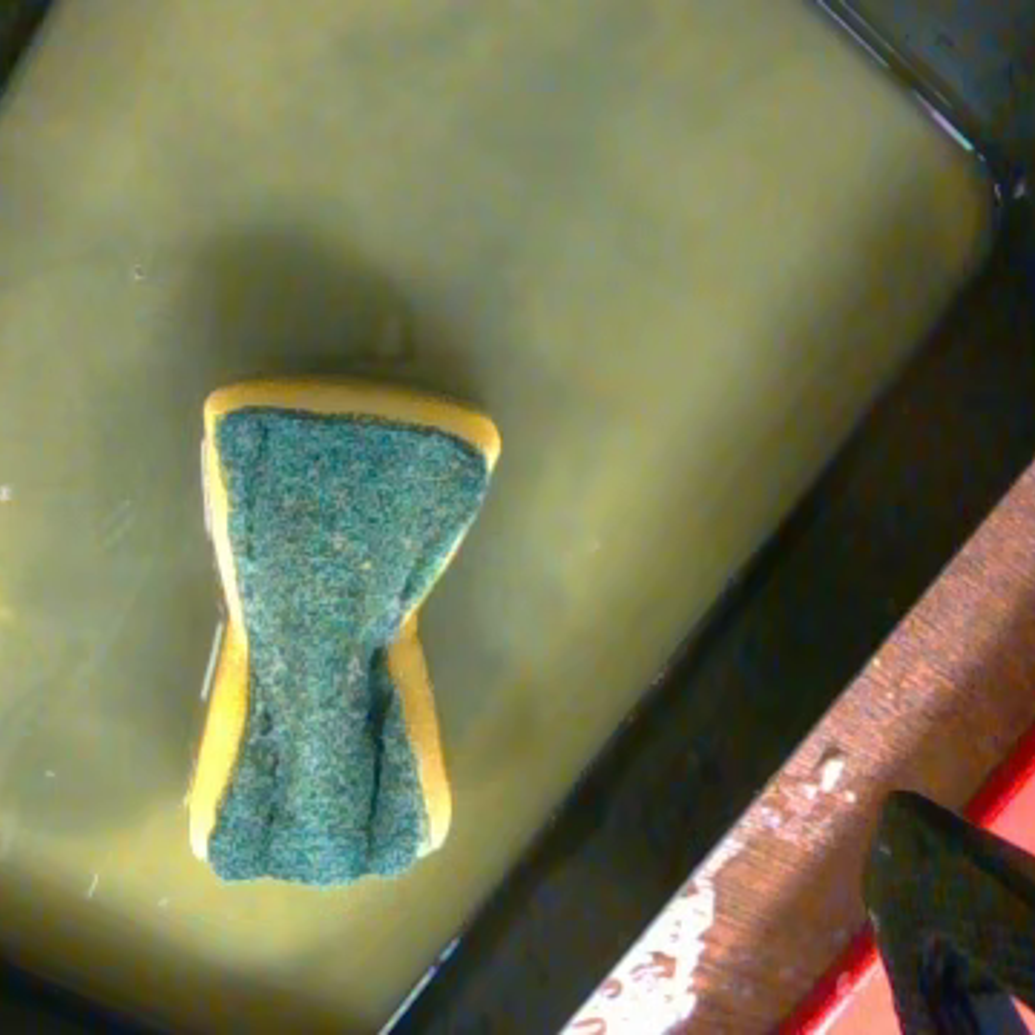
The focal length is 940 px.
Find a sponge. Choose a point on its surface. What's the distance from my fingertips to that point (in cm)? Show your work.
Where the fingertips would meet: at (404, 850), depth ≈ 9.5 cm
Sponge: at (343, 464), depth ≈ 16.2 cm
Forward = object depth − fingertip depth = 16.2 − 9.5 = 6.7 cm
Right of the fingertips ≈ -1.1 cm
Down from the fingertips ≈ -4.3 cm
Distance = √(forward² + right² + down²) = √(6.7² + (-1.1)² + (-4.3)²) = 8.0 cm
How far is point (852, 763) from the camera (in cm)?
22.8
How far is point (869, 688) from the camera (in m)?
0.223
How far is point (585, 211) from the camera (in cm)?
18.0
